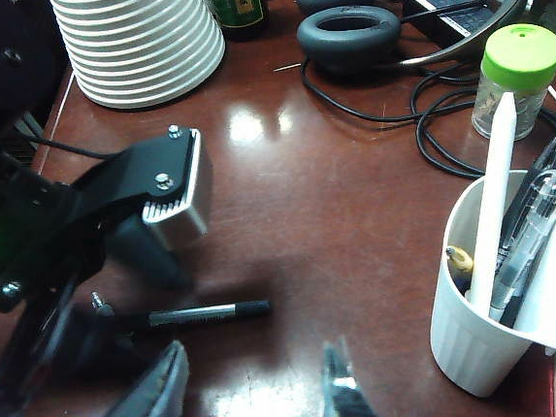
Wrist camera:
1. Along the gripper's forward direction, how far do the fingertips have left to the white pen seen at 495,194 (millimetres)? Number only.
120
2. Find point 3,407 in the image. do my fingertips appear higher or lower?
higher
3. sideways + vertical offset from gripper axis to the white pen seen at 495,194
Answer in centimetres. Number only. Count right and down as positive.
[10.5, 3.5]
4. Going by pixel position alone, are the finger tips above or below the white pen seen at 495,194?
below
